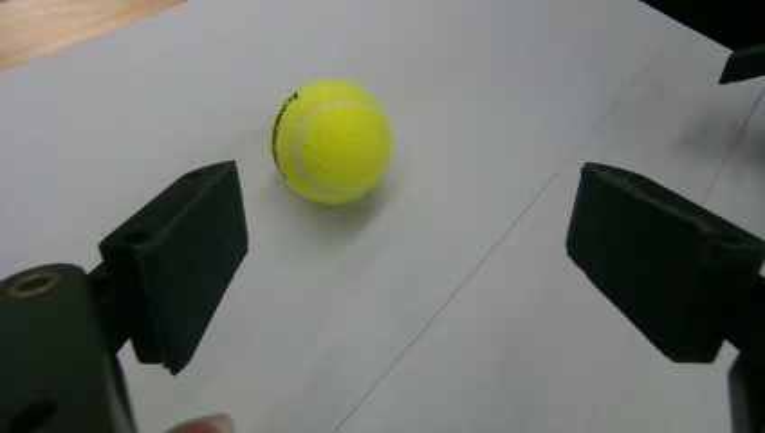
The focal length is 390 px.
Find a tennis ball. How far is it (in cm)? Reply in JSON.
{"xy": [331, 132], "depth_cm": 18.8}
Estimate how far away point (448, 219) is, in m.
0.245
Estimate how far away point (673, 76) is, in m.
0.366
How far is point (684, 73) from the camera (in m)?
0.371
